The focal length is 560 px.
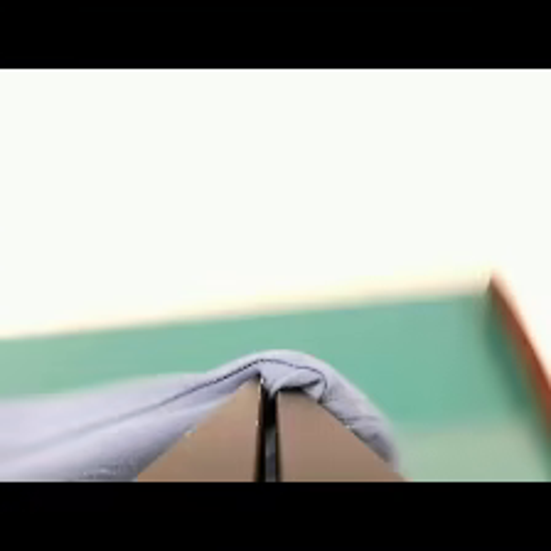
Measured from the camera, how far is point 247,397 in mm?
149

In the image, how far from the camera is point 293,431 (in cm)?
12.9

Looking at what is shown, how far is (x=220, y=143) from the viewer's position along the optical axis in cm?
65.8

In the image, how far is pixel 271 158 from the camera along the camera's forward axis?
2.194 feet

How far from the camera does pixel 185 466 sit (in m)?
0.109

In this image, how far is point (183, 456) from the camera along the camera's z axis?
0.114 m

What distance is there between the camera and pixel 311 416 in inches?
5.32

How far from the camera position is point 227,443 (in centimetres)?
12.0
